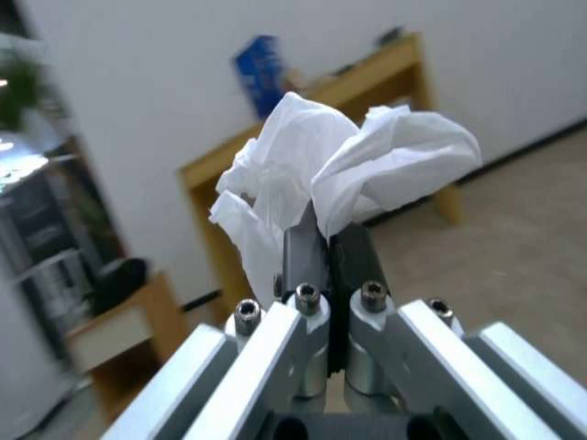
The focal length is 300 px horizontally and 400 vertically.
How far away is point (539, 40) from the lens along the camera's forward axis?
5.449 feet

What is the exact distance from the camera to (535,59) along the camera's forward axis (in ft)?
5.522

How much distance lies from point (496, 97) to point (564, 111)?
38.3 centimetres

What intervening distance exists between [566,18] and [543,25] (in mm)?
105

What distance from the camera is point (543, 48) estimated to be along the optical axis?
1.666 meters

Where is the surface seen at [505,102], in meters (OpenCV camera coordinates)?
(1.273, -0.521, 1.755)

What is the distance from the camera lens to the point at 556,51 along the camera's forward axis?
166.0 cm

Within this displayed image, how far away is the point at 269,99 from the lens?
5.861 feet

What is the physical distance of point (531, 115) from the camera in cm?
175.0

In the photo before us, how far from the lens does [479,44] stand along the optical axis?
1708mm

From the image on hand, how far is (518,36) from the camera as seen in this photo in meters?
1.671

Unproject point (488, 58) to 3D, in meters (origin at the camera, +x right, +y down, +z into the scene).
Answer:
(1.148, -0.703, 1.717)

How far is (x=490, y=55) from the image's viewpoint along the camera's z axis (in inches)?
67.43

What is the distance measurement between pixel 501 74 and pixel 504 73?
2.0 centimetres

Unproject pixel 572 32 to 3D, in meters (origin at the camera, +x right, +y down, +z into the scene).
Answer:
(1.547, -0.775, 1.631)
